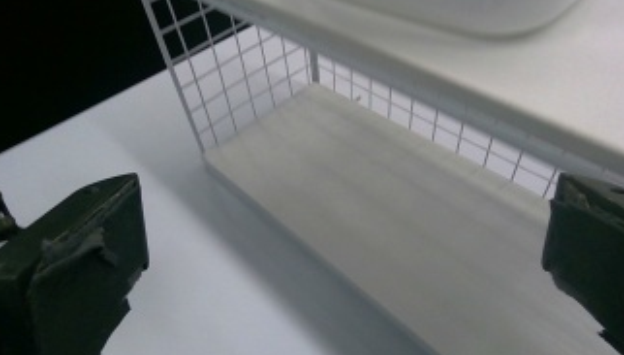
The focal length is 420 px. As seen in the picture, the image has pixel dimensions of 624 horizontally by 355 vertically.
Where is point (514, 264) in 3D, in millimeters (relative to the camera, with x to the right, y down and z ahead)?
(139, 60, 292)

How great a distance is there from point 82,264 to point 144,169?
14.73 inches

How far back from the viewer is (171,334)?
30.2 cm

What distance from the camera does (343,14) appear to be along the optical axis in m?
0.172

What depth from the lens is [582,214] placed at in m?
0.080

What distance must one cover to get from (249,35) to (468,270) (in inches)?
16.89

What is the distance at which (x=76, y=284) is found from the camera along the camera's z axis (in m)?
0.068

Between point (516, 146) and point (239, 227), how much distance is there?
0.864 ft

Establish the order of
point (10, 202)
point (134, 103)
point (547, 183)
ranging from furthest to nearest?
point (134, 103) → point (10, 202) → point (547, 183)

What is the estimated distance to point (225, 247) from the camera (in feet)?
1.135

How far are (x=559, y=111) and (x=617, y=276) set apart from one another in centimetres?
6.2

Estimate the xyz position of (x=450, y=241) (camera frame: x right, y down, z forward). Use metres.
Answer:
(0.101, 0.046, 0.310)

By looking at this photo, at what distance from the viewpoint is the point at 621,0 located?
160 millimetres

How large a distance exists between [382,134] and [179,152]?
0.206 metres

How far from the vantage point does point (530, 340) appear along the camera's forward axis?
0.258m

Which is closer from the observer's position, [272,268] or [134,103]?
[272,268]

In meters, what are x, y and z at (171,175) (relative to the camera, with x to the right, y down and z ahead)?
(-0.137, -0.002, 0.409)

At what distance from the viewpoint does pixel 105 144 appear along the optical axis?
0.452 meters

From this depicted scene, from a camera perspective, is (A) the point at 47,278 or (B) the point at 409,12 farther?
(B) the point at 409,12

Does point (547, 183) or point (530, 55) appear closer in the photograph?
point (530, 55)

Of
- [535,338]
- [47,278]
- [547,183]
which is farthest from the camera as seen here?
[547,183]

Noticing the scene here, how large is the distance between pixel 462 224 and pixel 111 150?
356 mm

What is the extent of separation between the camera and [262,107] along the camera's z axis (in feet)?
1.505
